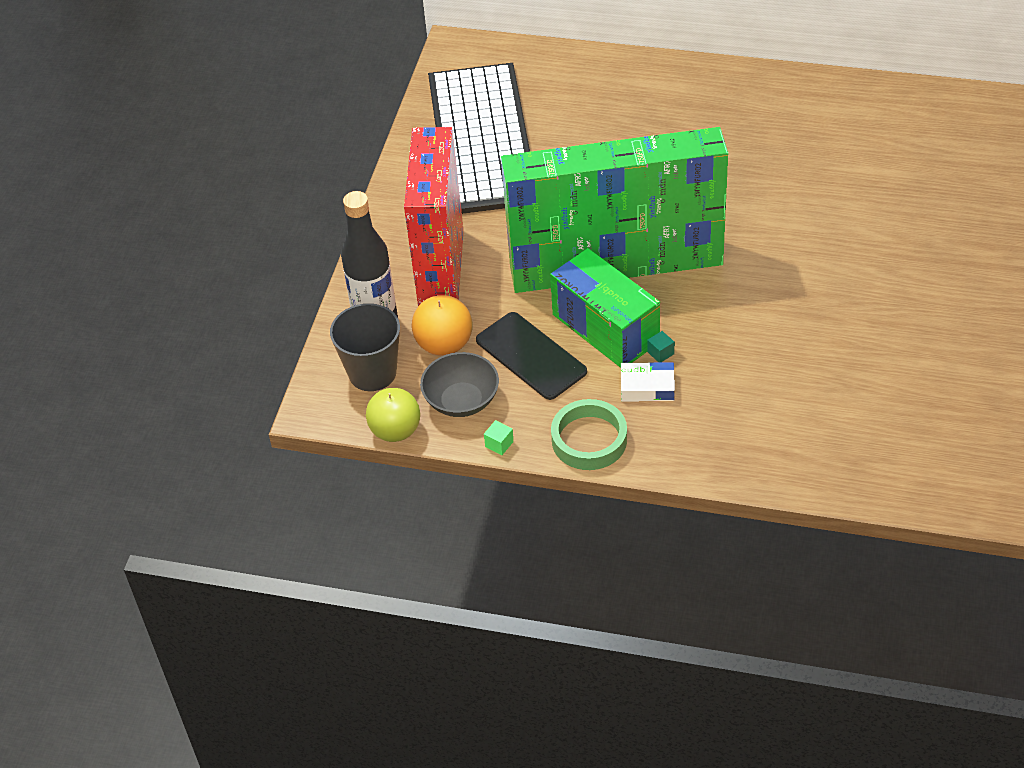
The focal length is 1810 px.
lens-to-box at 604,307 distance (metres) = 2.31
camera range to the phone at 531,355 (metres) = 2.36
camera depth of the spot at 263,283 (metres) = 3.47
the spot at 390,427 depth from viewpoint (metres) = 2.25
depth reading for the block at 498,437 (metres) = 2.26
